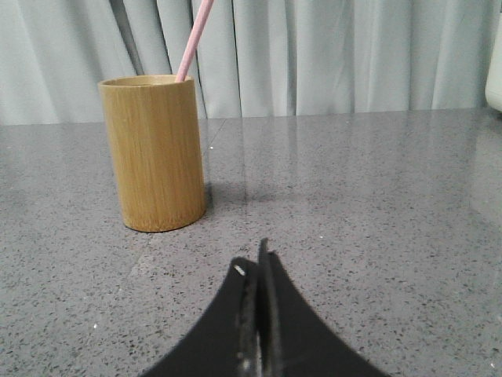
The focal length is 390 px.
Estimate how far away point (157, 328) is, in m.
0.24
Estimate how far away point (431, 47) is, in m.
0.69
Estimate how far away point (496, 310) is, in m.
0.23
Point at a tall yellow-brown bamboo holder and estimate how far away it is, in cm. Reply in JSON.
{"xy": [154, 153], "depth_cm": 32.2}
